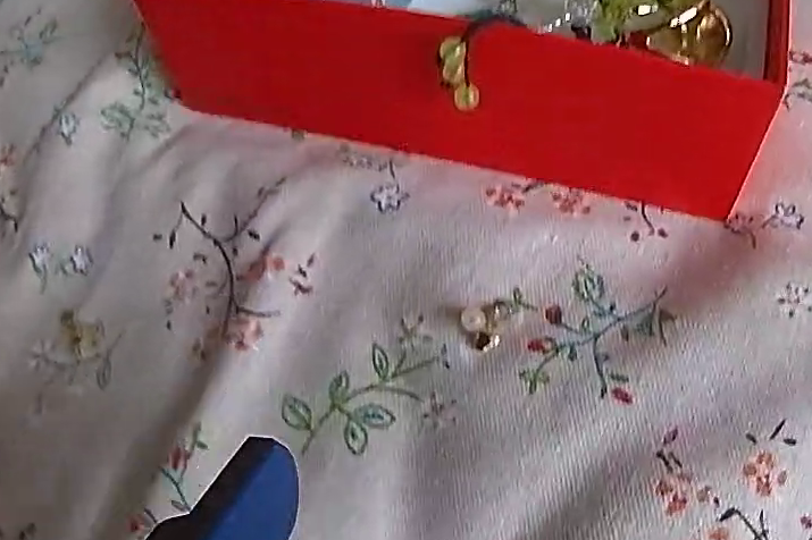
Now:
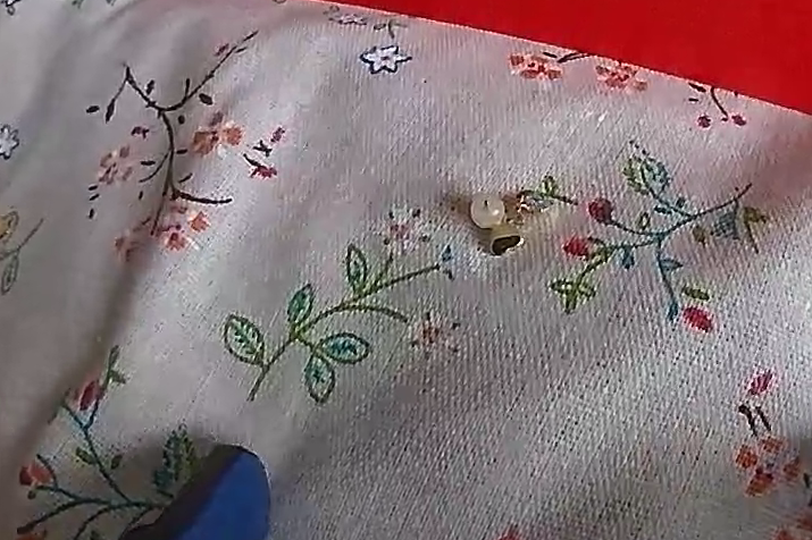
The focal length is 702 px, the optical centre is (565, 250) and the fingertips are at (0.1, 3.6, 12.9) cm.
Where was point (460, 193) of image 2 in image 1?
[452, 303]
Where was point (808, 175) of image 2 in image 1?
[711, 281]
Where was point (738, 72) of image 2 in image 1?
[663, 192]
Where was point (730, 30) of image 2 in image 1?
[652, 169]
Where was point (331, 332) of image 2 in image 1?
[363, 405]
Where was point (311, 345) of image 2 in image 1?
[348, 413]
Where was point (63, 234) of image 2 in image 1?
[145, 340]
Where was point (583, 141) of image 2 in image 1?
[541, 259]
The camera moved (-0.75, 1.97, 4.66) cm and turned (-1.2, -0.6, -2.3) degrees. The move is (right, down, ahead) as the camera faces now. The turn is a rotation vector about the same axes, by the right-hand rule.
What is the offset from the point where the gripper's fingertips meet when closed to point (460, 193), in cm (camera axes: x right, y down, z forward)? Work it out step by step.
Same point in image 1: (452, 303)
Lens distortion: small
With the camera's turn undone = (452, 303) rotated by (1.2, 0.6, 2.3) degrees = (458, 284)
Parallax in y = 284 - 193 = 91 px
Pixels from centre = 284 - 250 = 34 px
Depth = (focal length * move down - pixels from centre * move ahead) / parallax = (702 * 1.97 - 34 * 4.66) / 91 = (1382.94 - 158.44) / 91 = 1224.5 / 91 = 13.5 cm
Right of the camera = (x - centre x) * depth / focal length = (460 - 565) * 13.5 / 702 = -2.0 cm
Down from the camera = (y - centre y) * depth / focal length = (193 - 250) * 13.5 / 702 = -1.1 cm
Offset = (right, down, depth) - fingertips = (-2.0, -1.1, 13.5) - (0.1, 3.6, 12.9) = (-2.1, -4.7, 0.6) cm
Is that point where the fingertips would close? no
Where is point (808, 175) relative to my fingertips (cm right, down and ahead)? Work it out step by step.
Same point in image 1: (711, 281)
Lens distortion: small
With the camera's turn undone = (711, 281) rotated by (1.2, 0.6, 2.3) degrees = (717, 272)
Parallax in y = 272 - 175 = 97 px
Pixels from centre = 272 - 250 = 22 px
Depth = (focal length * move down - pixels from centre * move ahead) / parallax = (702 * 1.97 - 22 * 4.66) / 97 = (1382.94 - 102.52) / 97 = 1280.42 / 97 = 13.2 cm
Right of the camera ≈ 4.8 cm
Down from the camera ≈ -1.5 cm
Offset = (right, down, depth) - fingertips = (4.8, -1.5, 13.2) - (0.1, 3.6, 12.9) = (4.7, -5.1, 0.3) cm
Is that point where the fingertips would close? no
